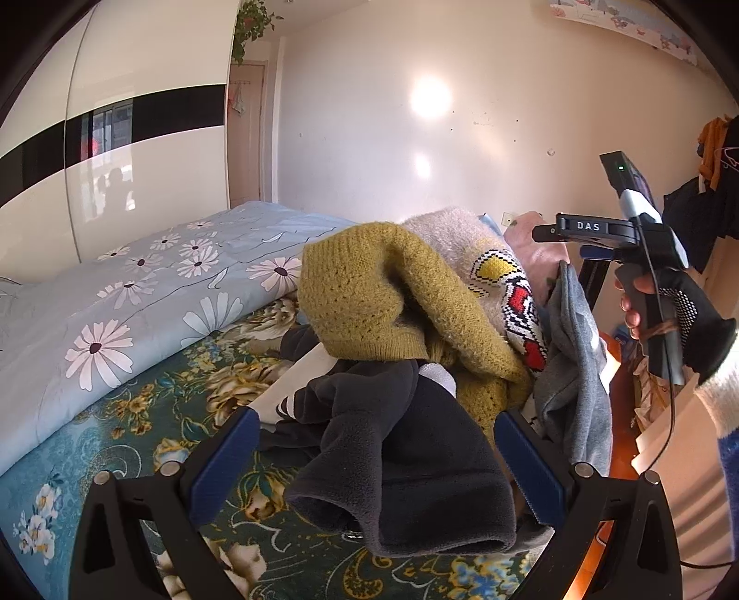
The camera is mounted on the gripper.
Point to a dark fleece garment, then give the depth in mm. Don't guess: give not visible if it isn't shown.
x=406, y=443, 200 millimetres
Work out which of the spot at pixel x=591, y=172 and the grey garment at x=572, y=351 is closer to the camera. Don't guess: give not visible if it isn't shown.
Closer: the grey garment at x=572, y=351
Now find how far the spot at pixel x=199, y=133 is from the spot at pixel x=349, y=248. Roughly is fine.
roughly 1727 millimetres
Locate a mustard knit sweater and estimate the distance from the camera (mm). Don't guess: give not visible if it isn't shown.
x=378, y=296, 247 millimetres
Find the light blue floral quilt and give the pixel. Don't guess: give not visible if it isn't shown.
x=138, y=286
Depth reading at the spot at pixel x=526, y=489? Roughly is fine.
Its depth is about 76 millimetres.
